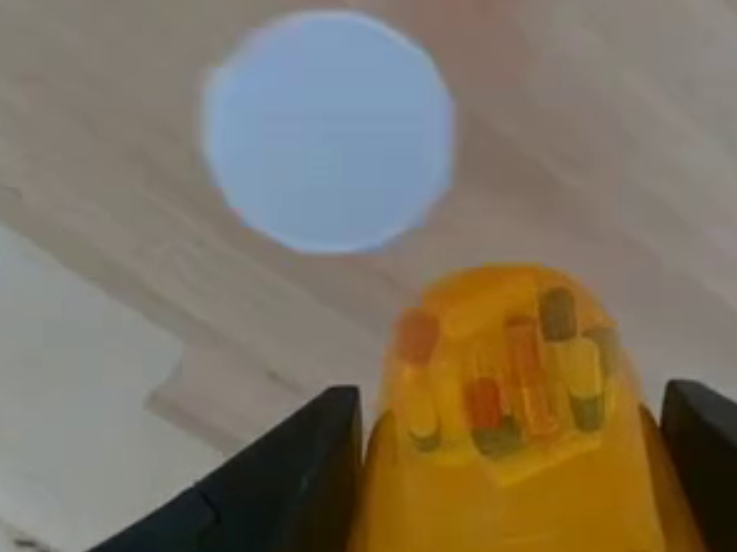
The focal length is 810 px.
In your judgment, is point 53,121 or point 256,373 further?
point 256,373

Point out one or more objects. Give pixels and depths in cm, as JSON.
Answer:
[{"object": "orange bottle", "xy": [495, 450], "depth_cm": 8.5}]

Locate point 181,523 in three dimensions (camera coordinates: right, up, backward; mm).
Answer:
(-15, -20, -67)

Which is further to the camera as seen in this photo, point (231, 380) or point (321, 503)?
point (231, 380)

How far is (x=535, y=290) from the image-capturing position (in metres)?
0.109

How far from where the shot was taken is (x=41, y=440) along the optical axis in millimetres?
219

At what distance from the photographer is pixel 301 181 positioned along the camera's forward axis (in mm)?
103

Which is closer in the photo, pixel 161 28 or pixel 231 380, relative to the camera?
pixel 161 28

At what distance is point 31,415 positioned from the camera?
0.217 meters

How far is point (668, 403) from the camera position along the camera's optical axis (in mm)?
99

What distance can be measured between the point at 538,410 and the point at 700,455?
0.019 metres

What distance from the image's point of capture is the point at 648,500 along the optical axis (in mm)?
78

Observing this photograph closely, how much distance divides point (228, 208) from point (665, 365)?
0.420ft

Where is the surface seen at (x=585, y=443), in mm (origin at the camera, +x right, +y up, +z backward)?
(23, -18, -85)

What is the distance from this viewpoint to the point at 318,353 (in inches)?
8.57

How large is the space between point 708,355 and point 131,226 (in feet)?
0.529

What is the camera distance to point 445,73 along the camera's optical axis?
20.0 centimetres

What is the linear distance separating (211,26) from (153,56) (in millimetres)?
15
